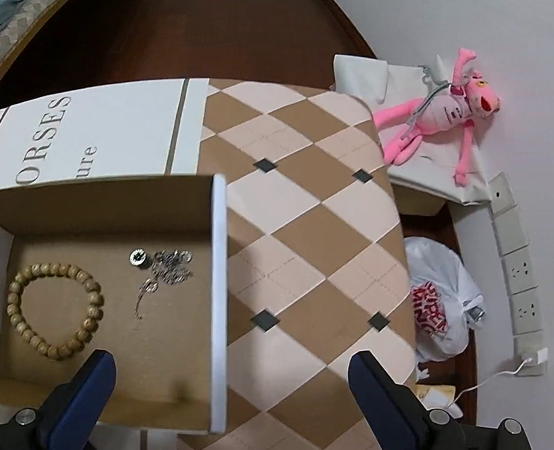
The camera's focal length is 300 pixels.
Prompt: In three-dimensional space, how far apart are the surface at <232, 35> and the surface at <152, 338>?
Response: 126.7 cm

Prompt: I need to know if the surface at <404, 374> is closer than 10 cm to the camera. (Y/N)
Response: N

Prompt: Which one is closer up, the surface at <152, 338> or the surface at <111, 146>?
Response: the surface at <152, 338>

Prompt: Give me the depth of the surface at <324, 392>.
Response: 17.4 cm

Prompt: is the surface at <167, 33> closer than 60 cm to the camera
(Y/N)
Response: N

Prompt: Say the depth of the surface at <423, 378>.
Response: 60.0 cm

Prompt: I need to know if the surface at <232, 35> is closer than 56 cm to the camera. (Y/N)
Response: N

